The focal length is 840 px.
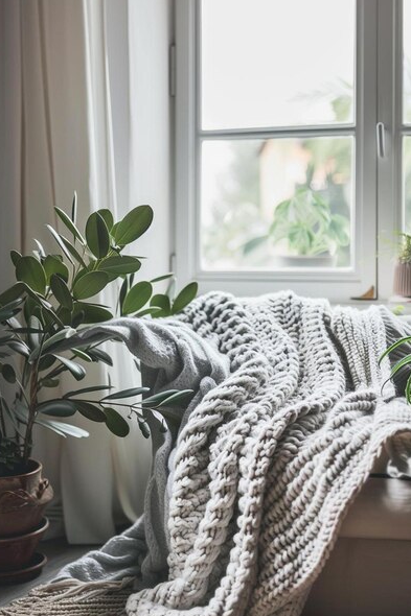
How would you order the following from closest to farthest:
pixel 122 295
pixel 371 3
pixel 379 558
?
pixel 379 558 < pixel 122 295 < pixel 371 3

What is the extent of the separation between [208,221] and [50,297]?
0.83 meters

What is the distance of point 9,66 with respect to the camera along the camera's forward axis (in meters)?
2.39

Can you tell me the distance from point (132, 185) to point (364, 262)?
79 cm

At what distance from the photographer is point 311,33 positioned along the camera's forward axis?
9.23ft

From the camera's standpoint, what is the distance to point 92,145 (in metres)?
2.39

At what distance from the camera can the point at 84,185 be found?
7.83 ft

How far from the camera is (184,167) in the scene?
2.88 meters

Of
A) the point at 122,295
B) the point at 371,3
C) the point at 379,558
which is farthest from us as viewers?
the point at 371,3

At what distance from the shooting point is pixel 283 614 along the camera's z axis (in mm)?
1607

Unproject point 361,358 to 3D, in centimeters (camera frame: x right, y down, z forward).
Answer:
(39, 13, 213)

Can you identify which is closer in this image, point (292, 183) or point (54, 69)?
point (54, 69)

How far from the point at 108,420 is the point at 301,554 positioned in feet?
2.13

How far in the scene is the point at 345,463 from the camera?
157 cm

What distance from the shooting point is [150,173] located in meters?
2.70

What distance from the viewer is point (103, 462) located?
2.40 meters

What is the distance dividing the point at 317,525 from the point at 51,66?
5.04ft

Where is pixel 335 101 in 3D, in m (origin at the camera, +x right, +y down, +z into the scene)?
(0.43, -0.68, 2.79)

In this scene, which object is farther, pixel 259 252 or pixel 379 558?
pixel 259 252

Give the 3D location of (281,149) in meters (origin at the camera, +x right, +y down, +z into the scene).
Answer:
(0.26, -0.53, 2.85)

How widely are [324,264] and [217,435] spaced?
1147 mm

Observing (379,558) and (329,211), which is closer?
(379,558)

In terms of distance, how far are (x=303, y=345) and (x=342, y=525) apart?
0.67m
